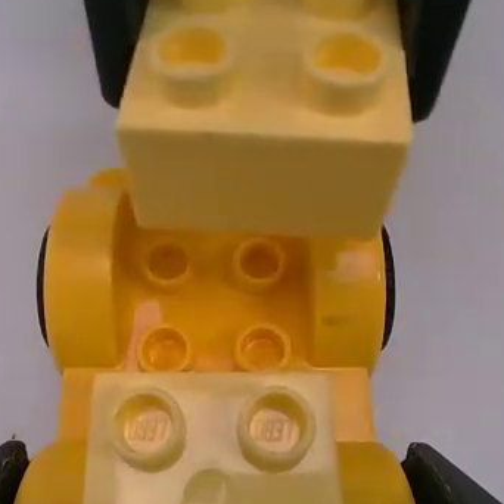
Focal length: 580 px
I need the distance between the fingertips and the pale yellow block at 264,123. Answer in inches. My estimate: 2.4 inches.
